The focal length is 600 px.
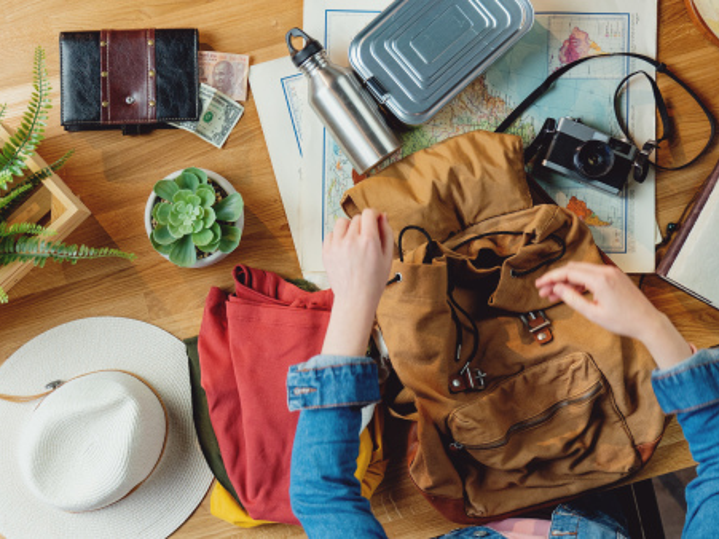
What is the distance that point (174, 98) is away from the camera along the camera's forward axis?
1.12 meters

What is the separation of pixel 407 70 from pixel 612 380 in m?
0.65

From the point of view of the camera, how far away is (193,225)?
1020 millimetres

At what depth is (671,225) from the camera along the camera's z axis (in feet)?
3.65

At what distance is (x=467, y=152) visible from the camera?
41.6 inches

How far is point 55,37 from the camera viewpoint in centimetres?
116

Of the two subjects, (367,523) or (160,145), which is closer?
(367,523)

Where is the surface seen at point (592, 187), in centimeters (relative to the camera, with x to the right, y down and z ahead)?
(45, -16, 114)

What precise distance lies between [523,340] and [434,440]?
231 mm

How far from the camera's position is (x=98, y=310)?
1.16 m

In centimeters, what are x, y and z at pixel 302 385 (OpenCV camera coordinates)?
(-8, 16, 81)

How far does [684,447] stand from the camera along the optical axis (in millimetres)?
1084

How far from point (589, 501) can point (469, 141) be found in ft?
2.35

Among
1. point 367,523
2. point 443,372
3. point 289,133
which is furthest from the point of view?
point 289,133

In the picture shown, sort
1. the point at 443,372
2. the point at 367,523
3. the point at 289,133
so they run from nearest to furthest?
the point at 367,523 → the point at 443,372 → the point at 289,133

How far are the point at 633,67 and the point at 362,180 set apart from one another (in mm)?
578

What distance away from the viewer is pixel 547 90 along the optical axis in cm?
115

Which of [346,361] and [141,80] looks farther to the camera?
[141,80]

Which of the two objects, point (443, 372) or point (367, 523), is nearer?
point (367, 523)

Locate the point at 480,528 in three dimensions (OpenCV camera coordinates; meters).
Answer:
(0.22, 0.46, 1.06)

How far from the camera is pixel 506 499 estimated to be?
3.41 ft

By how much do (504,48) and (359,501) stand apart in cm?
80

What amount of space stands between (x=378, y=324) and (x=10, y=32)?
89 centimetres
